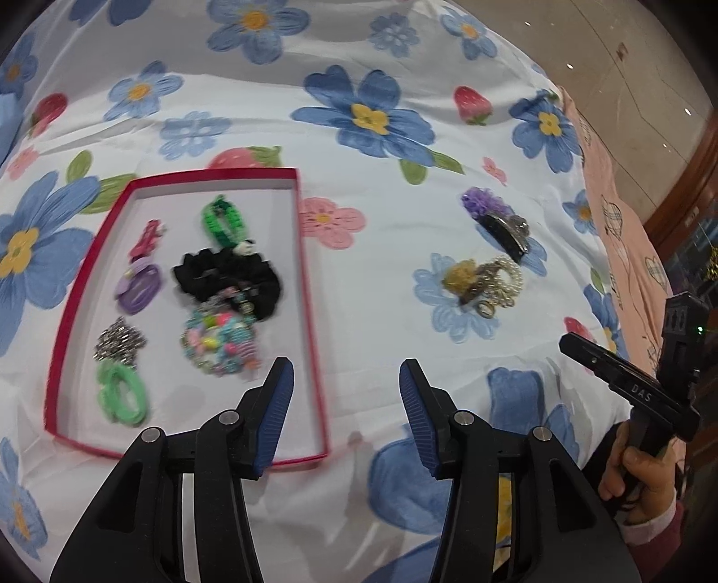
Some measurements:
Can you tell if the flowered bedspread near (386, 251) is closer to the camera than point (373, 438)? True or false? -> False
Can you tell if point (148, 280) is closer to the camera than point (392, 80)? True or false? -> True
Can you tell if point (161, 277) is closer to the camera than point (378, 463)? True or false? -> False
